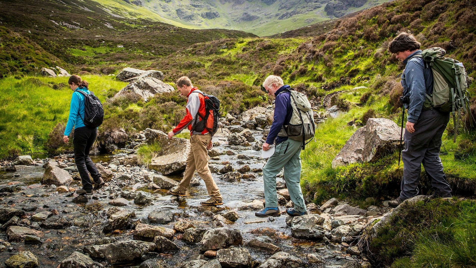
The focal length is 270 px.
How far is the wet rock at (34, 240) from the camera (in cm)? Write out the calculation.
Edges: (24, 240), (42, 241)
True size: about 32.7 cm
Apparent size = sqrt((42 - 24)^2 + (241 - 240)^2) = 18 px
Depth = focal length * true size / apparent size = 270 * 32.7 / 18 = 490.5 cm
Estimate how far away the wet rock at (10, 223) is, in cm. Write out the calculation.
Edges: (2, 229), (18, 217)
True size: about 40.2 cm
Apparent size = sqrt((18 - 2)^2 + (229 - 217)^2) = 20 px
Depth = focal length * true size / apparent size = 270 * 40.2 / 20 = 542.7 cm
